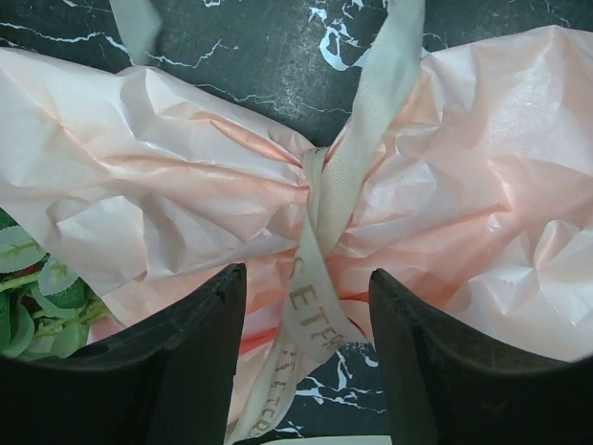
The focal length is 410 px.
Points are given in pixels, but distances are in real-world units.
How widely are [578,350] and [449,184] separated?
0.09 meters

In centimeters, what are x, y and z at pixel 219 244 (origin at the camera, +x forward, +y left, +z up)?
(16.3, 3.0, -0.9)

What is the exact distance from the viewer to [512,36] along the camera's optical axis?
182 millimetres

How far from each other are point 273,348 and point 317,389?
118 mm

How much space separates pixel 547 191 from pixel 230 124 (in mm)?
146

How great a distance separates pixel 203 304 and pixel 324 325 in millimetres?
75

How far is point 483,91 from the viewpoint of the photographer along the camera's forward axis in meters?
0.18

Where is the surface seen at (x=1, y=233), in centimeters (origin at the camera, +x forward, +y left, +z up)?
(21.3, 15.0, -0.6)

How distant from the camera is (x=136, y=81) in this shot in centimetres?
18.2

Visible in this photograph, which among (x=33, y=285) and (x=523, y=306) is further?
(x=33, y=285)

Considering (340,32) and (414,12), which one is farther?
(340,32)

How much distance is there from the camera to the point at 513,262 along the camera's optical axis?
0.17 metres

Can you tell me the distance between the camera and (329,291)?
0.16 m

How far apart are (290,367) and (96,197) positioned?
108 millimetres

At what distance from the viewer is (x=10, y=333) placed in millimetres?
246

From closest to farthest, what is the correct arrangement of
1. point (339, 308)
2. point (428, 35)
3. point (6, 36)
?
point (339, 308) < point (428, 35) < point (6, 36)

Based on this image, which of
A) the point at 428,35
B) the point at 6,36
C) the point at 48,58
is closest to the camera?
the point at 48,58

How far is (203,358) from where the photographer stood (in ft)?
0.31

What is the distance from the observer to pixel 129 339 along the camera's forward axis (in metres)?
0.08

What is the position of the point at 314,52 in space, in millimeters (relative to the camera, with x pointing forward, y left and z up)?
(222, -10, 91)

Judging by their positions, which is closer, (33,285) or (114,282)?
(114,282)

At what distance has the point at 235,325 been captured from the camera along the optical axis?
0.437ft

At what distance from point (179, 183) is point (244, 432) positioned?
0.12 meters
